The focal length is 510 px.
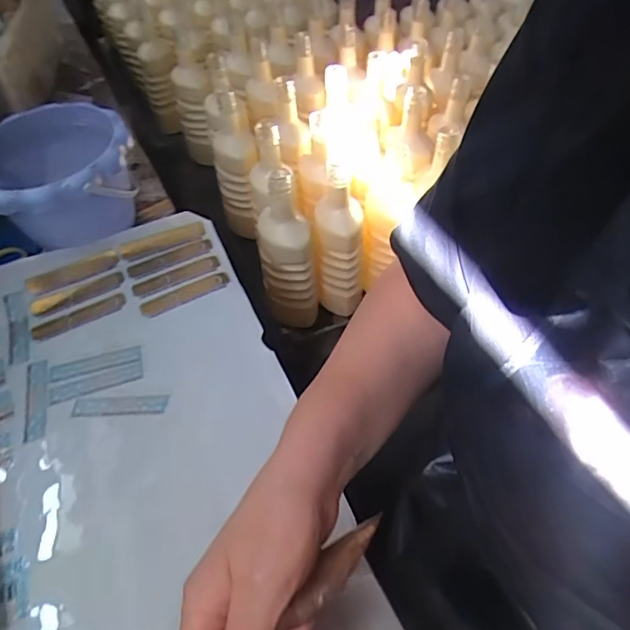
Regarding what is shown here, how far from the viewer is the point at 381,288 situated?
1.310ft

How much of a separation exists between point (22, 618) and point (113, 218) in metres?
0.348

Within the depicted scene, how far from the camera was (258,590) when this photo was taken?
0.255 m

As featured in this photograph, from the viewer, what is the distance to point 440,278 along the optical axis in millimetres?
355

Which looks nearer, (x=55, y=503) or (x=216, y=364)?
(x=55, y=503)

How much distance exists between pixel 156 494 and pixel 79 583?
0.076 metres

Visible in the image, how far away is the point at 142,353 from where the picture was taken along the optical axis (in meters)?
0.485

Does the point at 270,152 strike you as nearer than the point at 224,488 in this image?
No

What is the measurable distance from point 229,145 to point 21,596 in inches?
25.07

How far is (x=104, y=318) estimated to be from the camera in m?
0.514

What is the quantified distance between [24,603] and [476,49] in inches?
40.97

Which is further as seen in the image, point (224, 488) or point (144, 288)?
point (144, 288)

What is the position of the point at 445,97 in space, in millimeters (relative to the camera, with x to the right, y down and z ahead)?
(243, -404, 937)

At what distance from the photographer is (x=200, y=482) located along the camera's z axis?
0.429m

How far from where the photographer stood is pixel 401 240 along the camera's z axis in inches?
15.64

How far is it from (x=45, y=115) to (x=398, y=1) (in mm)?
793

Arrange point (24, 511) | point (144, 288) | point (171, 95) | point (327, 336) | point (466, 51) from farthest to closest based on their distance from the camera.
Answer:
1. point (171, 95)
2. point (466, 51)
3. point (327, 336)
4. point (144, 288)
5. point (24, 511)

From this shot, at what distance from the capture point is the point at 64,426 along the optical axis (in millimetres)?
443

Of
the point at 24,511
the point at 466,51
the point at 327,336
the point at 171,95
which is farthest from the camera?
the point at 171,95

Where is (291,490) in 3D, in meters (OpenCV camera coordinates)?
(-0.012, 0.093, 0.273)

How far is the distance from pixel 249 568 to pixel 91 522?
0.660 ft

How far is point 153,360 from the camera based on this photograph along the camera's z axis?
47.8 cm

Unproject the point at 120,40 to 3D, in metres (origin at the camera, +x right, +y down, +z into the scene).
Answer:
(-0.456, -0.645, 1.209)
